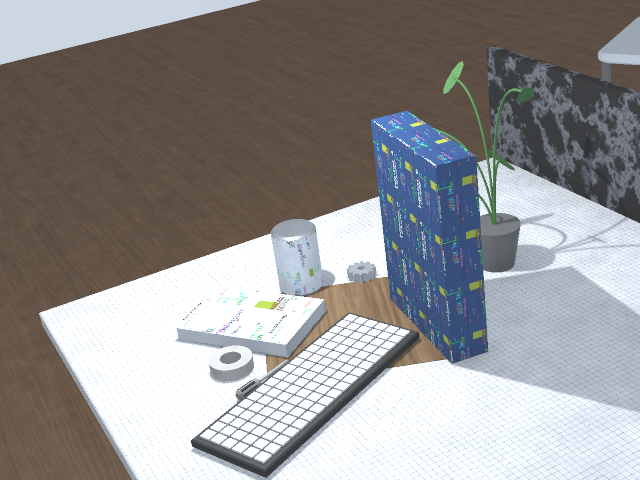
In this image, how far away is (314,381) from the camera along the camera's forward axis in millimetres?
1430

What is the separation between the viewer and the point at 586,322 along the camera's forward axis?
1.51 metres

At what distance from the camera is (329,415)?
53.81 inches

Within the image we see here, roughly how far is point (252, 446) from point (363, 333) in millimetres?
286

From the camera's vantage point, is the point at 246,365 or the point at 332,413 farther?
the point at 246,365

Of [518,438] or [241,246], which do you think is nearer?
[518,438]

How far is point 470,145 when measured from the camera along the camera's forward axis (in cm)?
374.9

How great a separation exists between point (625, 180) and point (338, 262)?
51.4 centimetres

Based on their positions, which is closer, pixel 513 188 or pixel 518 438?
pixel 518 438

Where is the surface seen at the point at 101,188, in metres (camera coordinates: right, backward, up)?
(-0.819, -3.828, 0.193)

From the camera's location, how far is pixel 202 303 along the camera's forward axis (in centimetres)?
165.4

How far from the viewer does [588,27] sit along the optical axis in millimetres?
4865

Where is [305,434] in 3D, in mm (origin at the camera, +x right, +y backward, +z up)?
(-19, -1331, -253)

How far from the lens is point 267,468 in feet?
4.20

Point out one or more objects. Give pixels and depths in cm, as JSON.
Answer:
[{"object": "screwdriver", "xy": [255, 383], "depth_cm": 144.7}, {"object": "keyboard", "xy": [304, 394], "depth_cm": 140.3}]

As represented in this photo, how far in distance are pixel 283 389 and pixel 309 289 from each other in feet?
0.94

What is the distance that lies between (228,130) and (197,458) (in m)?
2.98

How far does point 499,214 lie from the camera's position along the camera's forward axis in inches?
66.62
